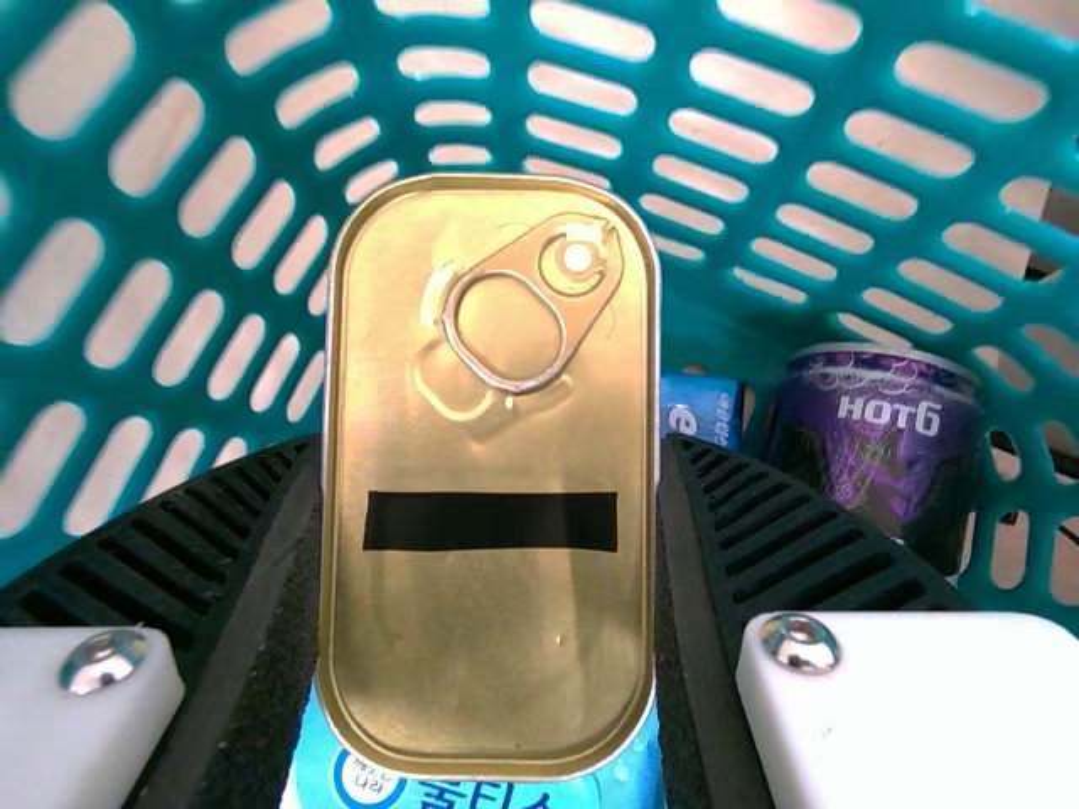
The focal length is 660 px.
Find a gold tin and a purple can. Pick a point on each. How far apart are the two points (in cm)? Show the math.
Gold tin: at (489, 658), depth ≈ 11.2 cm
Purple can: at (877, 439), depth ≈ 16.9 cm
Gap in the image plane ≈ 10.1 cm
Depth gap = 16.9 − 11.2 = 5.7 cm
Distance = √(gap in the image plane² + depth gap²) = √(10.1² + 5.7²) = 11.6 cm
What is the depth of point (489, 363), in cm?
11.7
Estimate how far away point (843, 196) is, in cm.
15.1
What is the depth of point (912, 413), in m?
0.169
